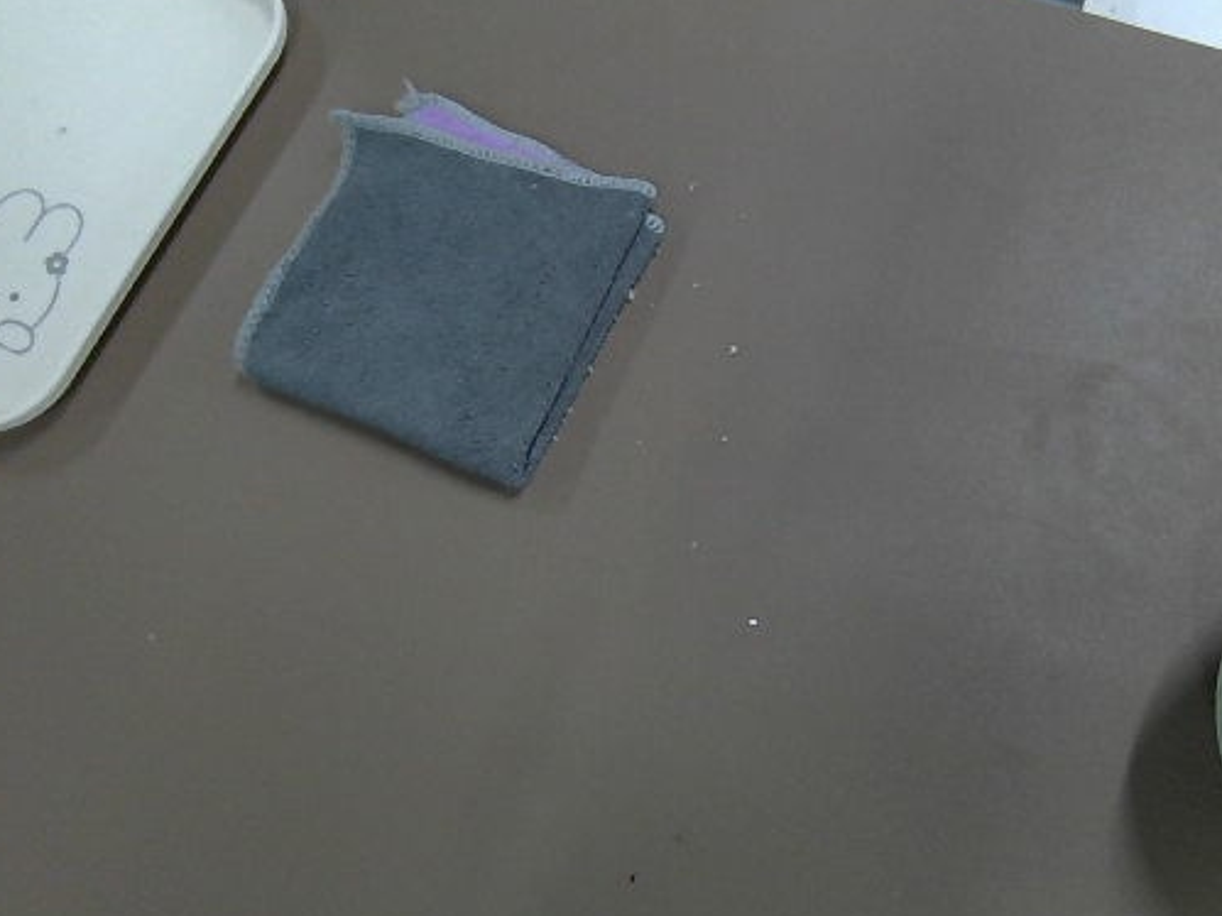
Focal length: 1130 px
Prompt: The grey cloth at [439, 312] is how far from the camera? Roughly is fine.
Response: roughly 16in

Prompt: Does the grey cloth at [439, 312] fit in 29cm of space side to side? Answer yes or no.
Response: yes

